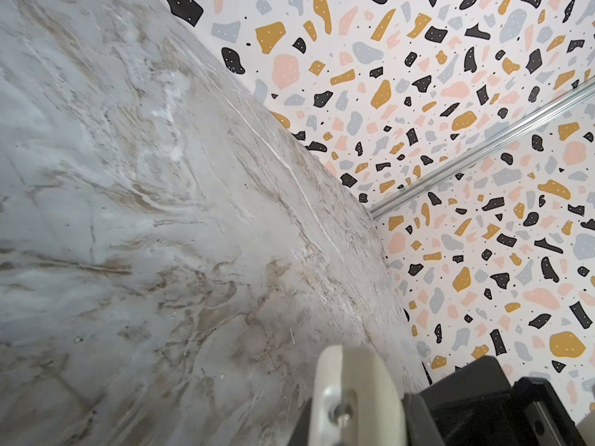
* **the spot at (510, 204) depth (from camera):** 781 mm
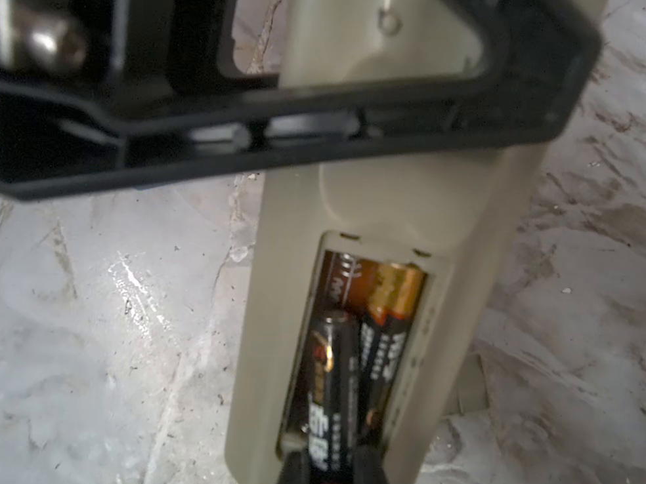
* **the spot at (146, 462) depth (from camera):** 199 mm
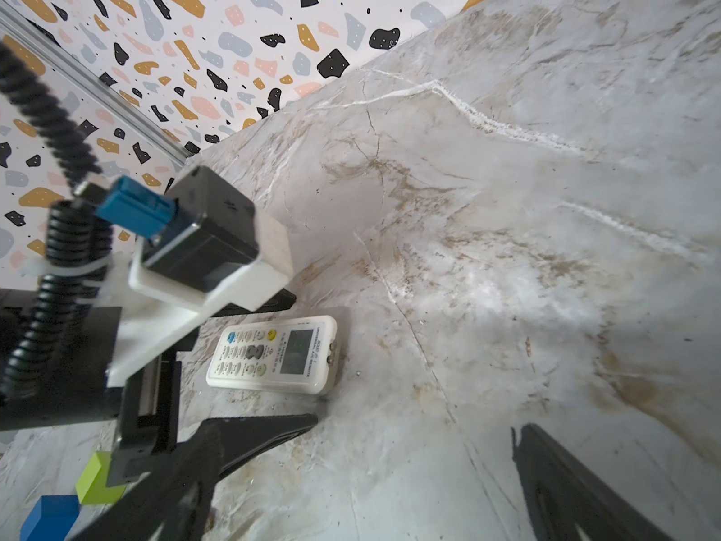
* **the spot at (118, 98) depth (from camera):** 705 mm
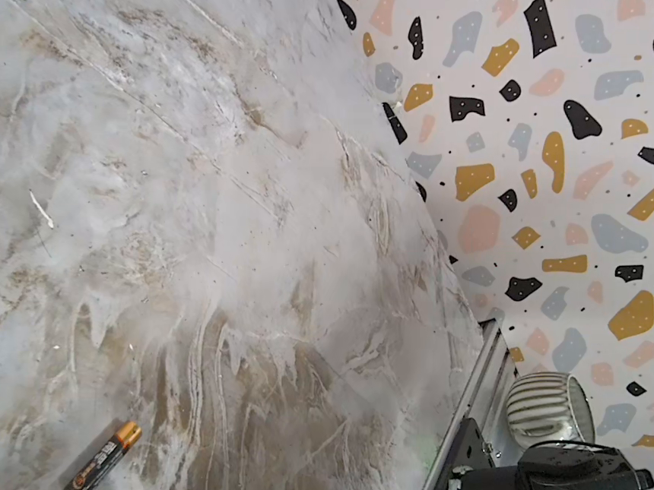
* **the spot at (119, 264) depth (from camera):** 266 mm
